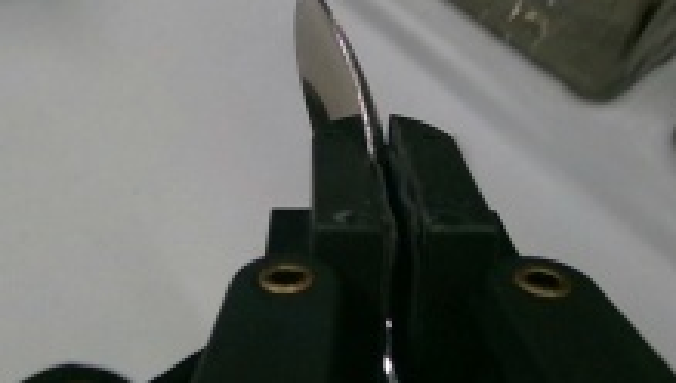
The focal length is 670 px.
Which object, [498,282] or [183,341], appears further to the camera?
[183,341]

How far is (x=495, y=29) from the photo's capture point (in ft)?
0.777

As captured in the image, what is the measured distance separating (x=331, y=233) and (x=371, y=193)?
1.0 cm

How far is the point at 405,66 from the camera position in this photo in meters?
0.236

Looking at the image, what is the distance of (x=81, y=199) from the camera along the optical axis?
0.215 meters

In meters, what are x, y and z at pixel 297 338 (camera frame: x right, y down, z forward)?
(-0.004, 0.013, 0.062)

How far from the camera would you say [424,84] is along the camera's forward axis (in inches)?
9.10

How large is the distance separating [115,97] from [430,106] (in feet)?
0.370

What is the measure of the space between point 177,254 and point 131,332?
25 millimetres

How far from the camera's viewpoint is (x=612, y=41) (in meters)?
0.200

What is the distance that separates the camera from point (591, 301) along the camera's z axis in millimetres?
68

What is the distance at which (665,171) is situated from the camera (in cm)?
20.5

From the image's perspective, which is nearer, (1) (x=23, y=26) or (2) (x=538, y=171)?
(2) (x=538, y=171)

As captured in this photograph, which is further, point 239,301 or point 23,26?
point 23,26

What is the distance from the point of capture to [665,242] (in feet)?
0.631

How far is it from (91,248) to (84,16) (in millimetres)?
112

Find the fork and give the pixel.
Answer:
[328, 66]

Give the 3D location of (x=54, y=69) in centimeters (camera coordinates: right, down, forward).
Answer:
(-10.9, -4.7, 25.0)
